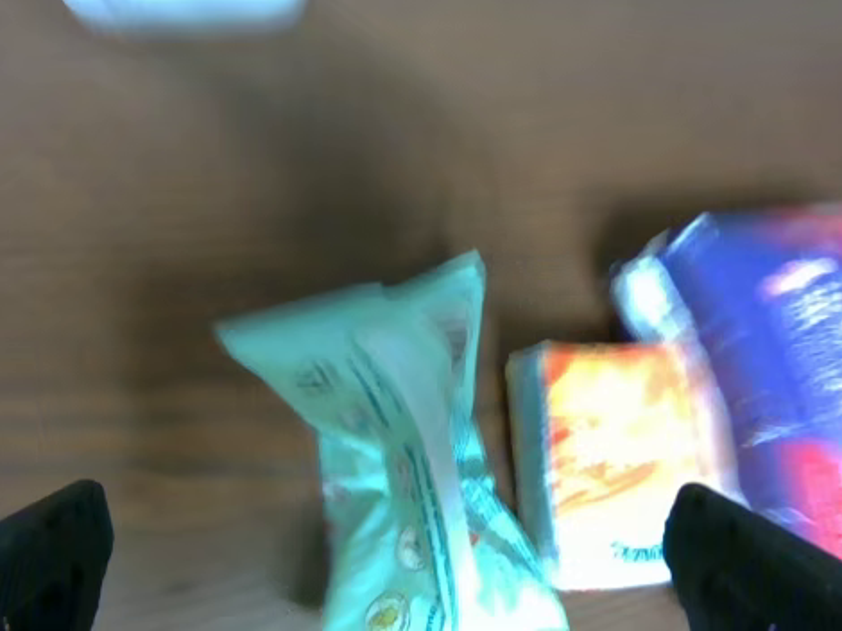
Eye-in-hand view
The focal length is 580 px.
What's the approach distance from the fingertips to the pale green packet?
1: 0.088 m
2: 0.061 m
2
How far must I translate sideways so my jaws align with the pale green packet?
0.005 m to the left
